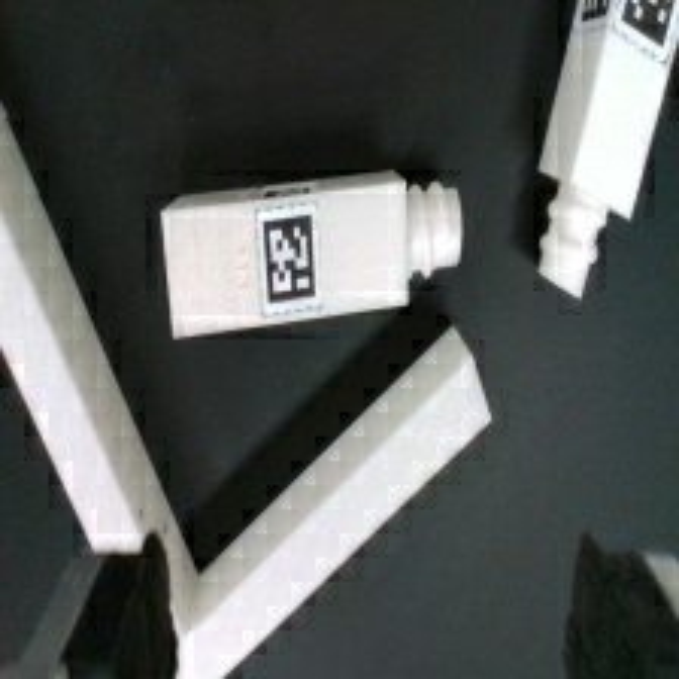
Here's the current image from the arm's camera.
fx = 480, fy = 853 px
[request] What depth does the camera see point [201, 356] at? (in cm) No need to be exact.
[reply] It's 23 centimetres away.
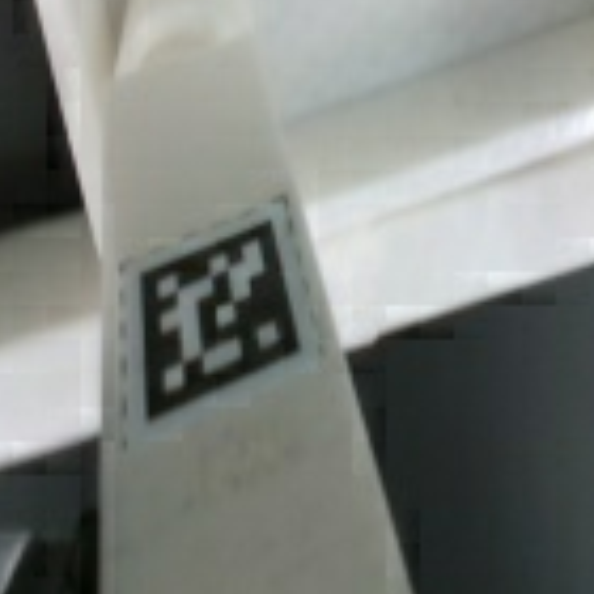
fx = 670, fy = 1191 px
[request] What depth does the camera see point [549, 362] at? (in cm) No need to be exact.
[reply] It's 23 centimetres away.
